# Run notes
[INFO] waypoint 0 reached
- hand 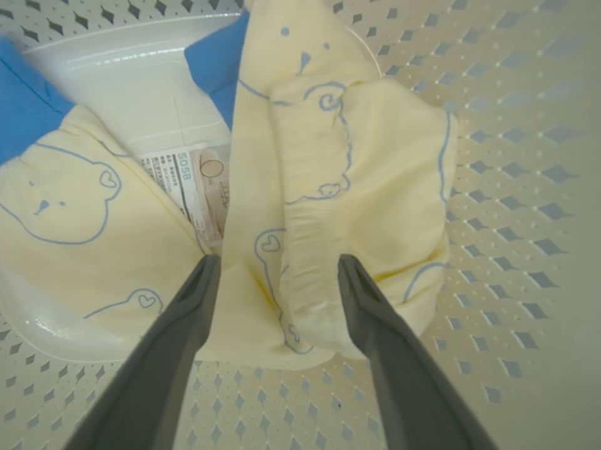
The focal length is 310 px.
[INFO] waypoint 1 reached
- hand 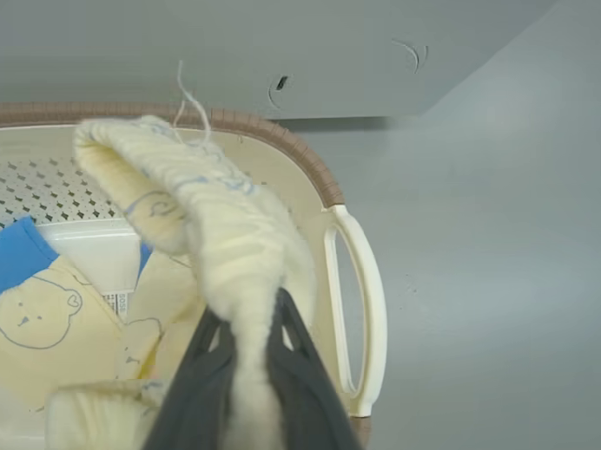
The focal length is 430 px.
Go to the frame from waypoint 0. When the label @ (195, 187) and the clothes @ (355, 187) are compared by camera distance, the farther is the label.
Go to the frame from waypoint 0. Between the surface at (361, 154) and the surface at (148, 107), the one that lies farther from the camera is the surface at (148, 107).
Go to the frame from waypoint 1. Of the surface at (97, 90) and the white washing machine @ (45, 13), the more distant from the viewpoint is the surface at (97, 90).
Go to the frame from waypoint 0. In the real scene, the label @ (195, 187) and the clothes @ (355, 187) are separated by 10.8cm, point to point.
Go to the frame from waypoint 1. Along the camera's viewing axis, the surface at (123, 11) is 23.0cm out.
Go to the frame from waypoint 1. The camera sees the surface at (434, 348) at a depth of 44.4cm.
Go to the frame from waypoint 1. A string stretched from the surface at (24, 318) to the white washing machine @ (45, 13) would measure 24.6cm.
